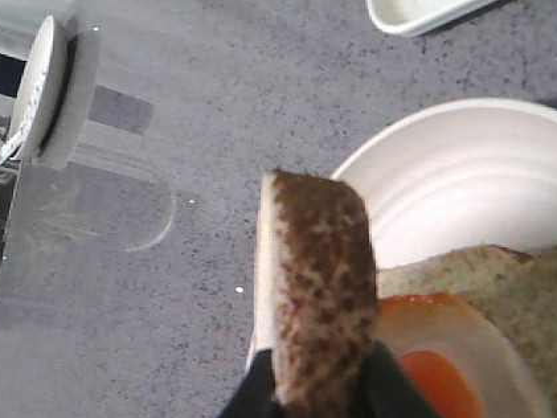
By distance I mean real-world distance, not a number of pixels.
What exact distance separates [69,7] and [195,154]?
0.718m

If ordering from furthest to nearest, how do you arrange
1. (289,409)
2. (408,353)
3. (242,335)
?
(242,335), (408,353), (289,409)

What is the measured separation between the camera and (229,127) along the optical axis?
0.408 metres

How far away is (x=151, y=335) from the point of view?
1.403 ft

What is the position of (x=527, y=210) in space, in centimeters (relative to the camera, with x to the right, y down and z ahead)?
(7.4, 0.1, 19.1)

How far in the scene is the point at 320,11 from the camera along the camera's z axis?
0.347 m

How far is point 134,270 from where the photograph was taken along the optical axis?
49.0 centimetres

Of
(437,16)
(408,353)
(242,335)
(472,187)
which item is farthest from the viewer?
(242,335)

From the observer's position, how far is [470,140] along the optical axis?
0.208m

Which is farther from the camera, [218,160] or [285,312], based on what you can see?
[218,160]

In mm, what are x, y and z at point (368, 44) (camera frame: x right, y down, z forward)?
(42, -76, 301)

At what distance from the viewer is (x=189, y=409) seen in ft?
1.163

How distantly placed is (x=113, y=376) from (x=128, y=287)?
2.51 inches

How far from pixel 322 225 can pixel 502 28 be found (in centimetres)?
16.0

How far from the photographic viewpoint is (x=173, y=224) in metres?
0.445

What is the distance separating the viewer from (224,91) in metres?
0.429

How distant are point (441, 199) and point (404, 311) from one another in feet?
0.192

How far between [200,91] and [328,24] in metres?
0.154

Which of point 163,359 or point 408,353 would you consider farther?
point 163,359

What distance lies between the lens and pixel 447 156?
220mm

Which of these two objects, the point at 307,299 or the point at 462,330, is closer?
the point at 307,299

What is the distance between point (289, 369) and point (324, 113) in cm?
23.5

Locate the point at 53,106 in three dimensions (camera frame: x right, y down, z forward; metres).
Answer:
(-0.306, -0.140, 0.915)
